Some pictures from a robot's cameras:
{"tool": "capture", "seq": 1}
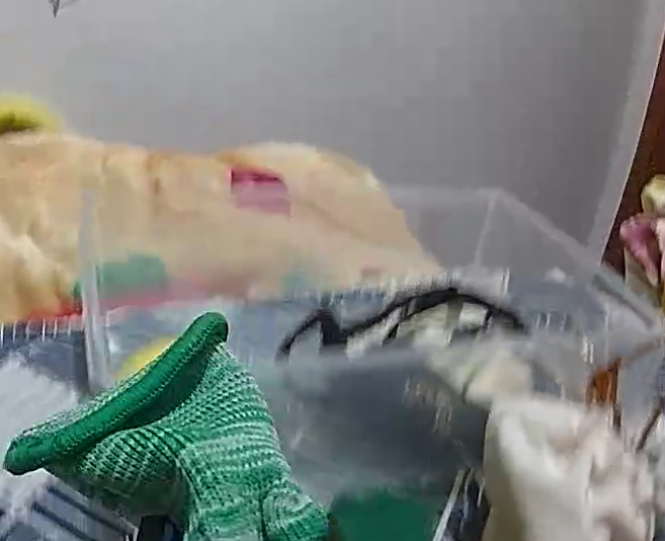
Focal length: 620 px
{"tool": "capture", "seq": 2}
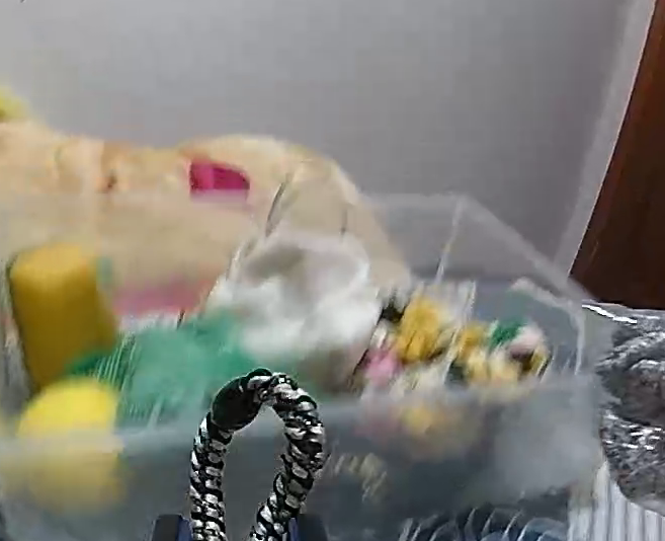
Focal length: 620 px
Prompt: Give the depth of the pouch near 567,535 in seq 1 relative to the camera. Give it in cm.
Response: Somewhere near 16.4 cm.

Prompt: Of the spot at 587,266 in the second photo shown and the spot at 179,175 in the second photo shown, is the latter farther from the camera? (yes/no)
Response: no

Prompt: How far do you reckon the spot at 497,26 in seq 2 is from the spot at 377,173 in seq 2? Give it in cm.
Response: roughly 63.1 cm

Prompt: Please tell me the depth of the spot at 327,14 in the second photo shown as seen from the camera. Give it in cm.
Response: 158.1 cm or so.

